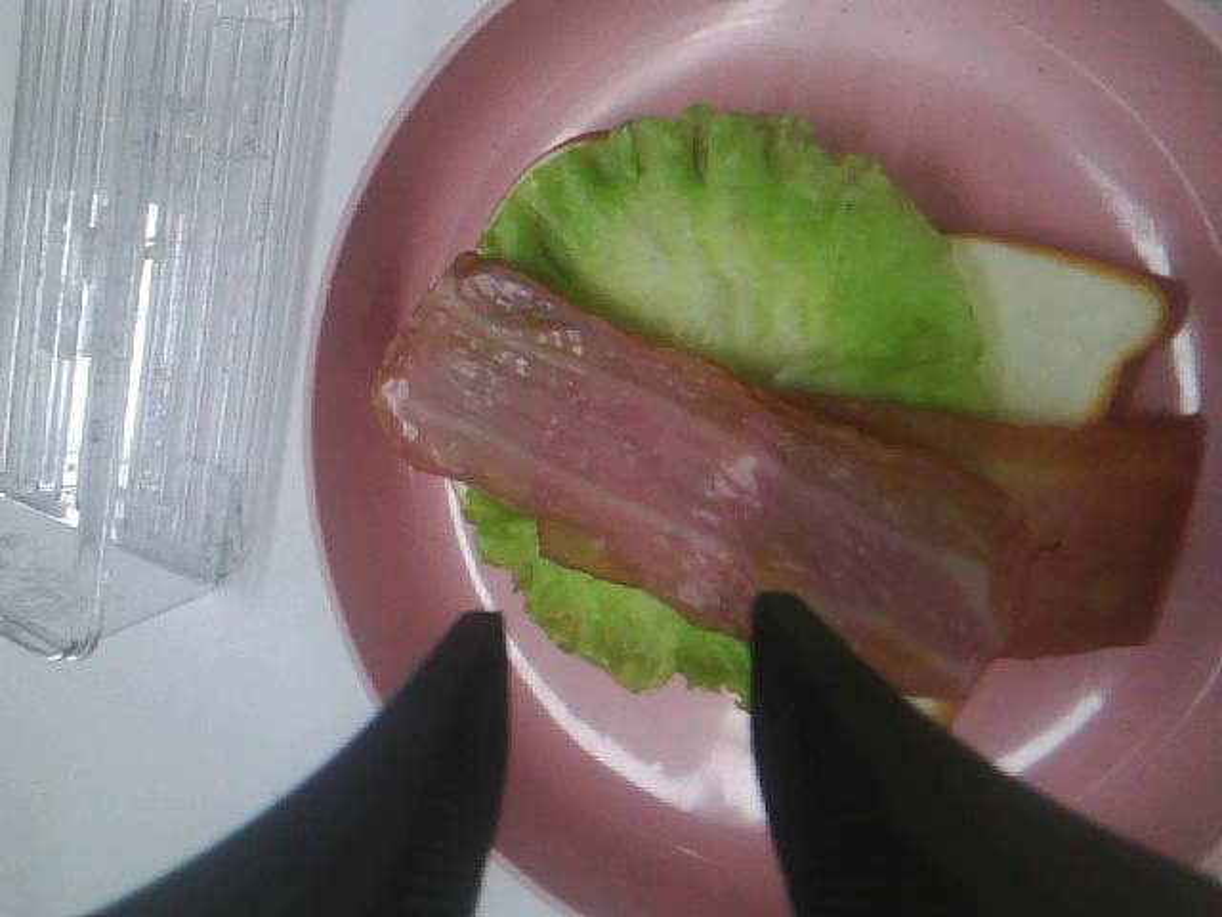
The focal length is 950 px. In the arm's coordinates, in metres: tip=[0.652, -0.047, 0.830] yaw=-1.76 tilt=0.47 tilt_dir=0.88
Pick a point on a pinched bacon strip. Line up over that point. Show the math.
Pinched bacon strip: at (722, 491)
Where the gripper would land: (739, 547)
Offset right in the image ≈ -0.003 m
Offset up in the image ≈ 0.010 m
Image right, in the arm's axes = (cos(yaw), sin(yaw)) = (cos(-1.76), sin(-1.76)) = (-0.188, -0.982)
Image up, in the arm's axes = (-sin(yaw), cos(yaw)) = (0.982, -0.188)
Move = offset right * image right + offset up * image up = -0.003 * (-0.188, -0.982) + 0.010 * (0.982, -0.188) = (0.010, 0.001) m
Target = tip + move = (0.652, -0.047) + (0.010, 0.001) = (0.662, -0.046) m
Length of the move = sqrt(0.010^2 + 0.001^2) = 0.010 m
Already lined up (within 0.02 m)? 0.010 < 0.02, so yes
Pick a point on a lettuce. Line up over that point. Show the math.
Lettuce: at (711, 230)
Where the gripper would land: (739, 547)
Offset right in the image ≈ -0.010 m
Offset up in the image ≈ 0.058 m
Image right, in the arm's axes = (cos(yaw), sin(yaw)) = (cos(-1.76), sin(-1.76)) = (-0.188, -0.982)
Image up, in the arm's axes = (-sin(yaw), cos(yaw)) = (0.982, -0.188)
Move = offset right * image right + offset up * image up = -0.010 * (-0.188, -0.982) + 0.058 * (0.982, -0.188) = (0.059, -0.001) m
Target = tip + move = (0.652, -0.047) + (0.059, -0.001) = (0.711, -0.048) m
Length of the move = sqrt(0.059^2 + (-0.001)^2) = 0.059 m
Already lined up (within 0.02 m)? 0.059 >= 0.02, so no
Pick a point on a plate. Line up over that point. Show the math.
Plate: at (1051, 123)
Where the gripper would land: (739, 547)
Offset right in the image ≈ 0.048 m
Offset up in the image ≈ 0.077 m
Image right, in the arm's axes = (cos(yaw), sin(yaw)) = (cos(-1.76), sin(-1.76)) = (-0.188, -0.982)
Image up, in the arm's axes = (-sin(yaw), cos(yaw)) = (0.982, -0.188)
Move = offset right * image right + offset up * image up = 0.048 * (-0.188, -0.982) + 0.077 * (0.982, -0.188) = (0.067, -0.062) m
Target = tip + move = (0.652, -0.047) + (0.067, -0.062) = (0.719, -0.109) m
Length of the move = sqrt(0.067^2 + (-0.062)^2) = 0.091 m
Already lined up (within 0.02 m)? 0.091 >= 0.02, so no
